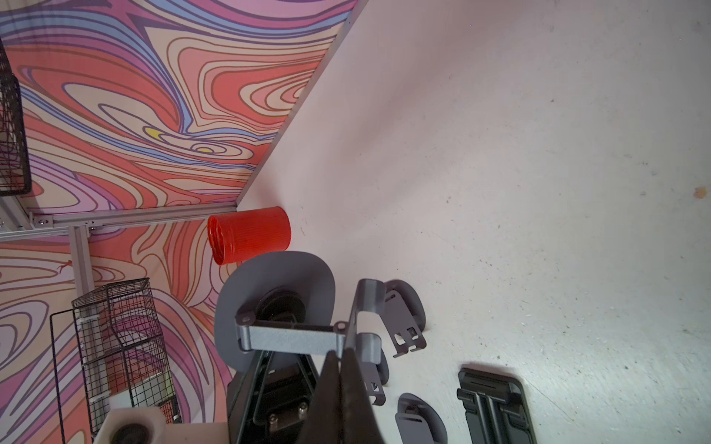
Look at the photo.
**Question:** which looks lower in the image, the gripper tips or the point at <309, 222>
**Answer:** The gripper tips.

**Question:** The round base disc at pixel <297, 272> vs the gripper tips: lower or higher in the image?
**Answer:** Higher.

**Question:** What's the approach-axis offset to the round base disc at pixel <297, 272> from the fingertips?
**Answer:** 7.7 centimetres.

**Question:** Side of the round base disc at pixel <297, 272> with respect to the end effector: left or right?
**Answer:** Left.

